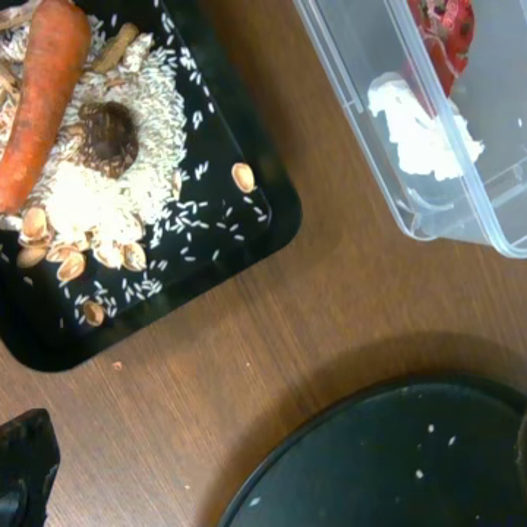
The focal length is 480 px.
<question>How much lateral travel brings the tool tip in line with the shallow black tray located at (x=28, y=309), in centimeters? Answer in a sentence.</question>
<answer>To line the gripper up with the shallow black tray located at (x=28, y=309), it needs to move 16.2 cm to the left.</answer>
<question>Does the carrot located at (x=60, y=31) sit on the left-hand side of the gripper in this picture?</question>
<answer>Yes</answer>
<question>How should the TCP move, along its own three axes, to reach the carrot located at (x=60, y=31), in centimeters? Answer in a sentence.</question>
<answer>You'd move 12.6 cm to the left, 7.3 cm up and 21.7 cm forward.</answer>
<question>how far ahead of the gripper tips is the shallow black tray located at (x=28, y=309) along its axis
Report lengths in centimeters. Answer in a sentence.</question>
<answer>Depth-wise, along the approach, the shallow black tray located at (x=28, y=309) lies in front of the fingers by 17.8 cm.</answer>
